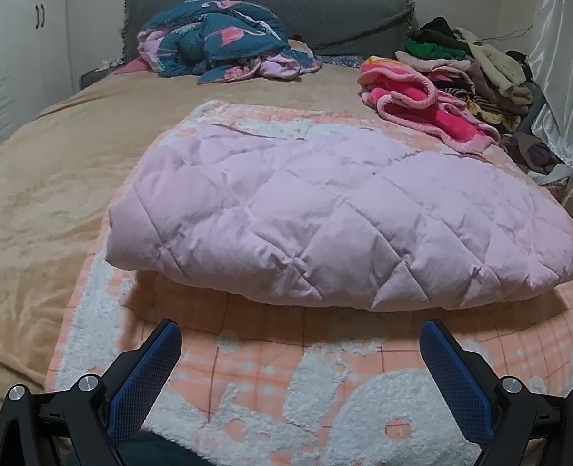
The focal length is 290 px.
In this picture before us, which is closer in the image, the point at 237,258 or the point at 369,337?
the point at 237,258

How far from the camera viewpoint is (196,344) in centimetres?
25.3

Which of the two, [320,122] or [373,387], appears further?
[320,122]

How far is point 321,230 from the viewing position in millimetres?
237

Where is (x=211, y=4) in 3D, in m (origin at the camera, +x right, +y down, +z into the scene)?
(-0.426, -1.254, 1.208)

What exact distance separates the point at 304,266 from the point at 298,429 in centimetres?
14.2

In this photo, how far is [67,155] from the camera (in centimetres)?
56.5

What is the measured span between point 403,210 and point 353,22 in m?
2.08

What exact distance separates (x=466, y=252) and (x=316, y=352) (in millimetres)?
173

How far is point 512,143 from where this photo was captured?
133.3 cm

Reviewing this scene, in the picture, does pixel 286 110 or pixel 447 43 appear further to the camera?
pixel 447 43

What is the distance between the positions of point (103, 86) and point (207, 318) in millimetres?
1552

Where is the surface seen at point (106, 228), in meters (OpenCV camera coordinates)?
(-0.252, -0.008, 0.355)

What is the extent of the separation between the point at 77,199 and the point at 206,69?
1057mm

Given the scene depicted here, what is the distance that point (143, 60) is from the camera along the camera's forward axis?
58.68 inches

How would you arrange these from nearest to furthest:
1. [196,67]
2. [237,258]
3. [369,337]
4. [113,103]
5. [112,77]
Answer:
[237,258]
[369,337]
[113,103]
[196,67]
[112,77]

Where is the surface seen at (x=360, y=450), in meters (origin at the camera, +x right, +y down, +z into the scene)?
(0.063, 0.189, 0.198)

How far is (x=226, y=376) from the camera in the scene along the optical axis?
23.6cm

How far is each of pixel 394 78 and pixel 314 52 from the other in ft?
4.06

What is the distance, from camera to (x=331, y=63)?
1700mm

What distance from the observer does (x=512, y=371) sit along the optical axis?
0.23 m

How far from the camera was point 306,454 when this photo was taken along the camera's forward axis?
7.77 inches

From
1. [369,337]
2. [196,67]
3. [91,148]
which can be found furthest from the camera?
[196,67]
